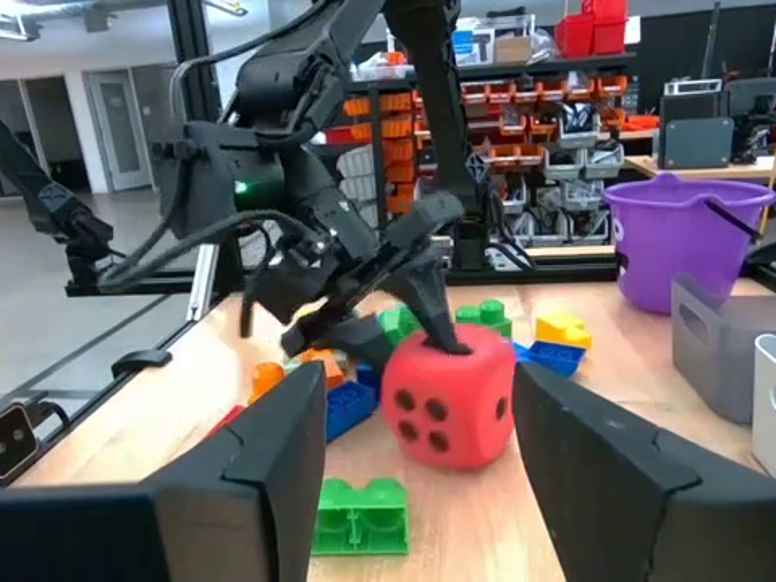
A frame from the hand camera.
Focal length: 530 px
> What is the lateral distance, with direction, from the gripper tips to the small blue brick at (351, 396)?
30 millimetres left
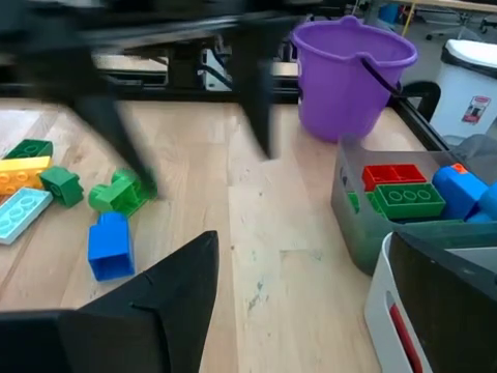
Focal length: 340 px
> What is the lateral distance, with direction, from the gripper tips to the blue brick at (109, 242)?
149 millimetres left
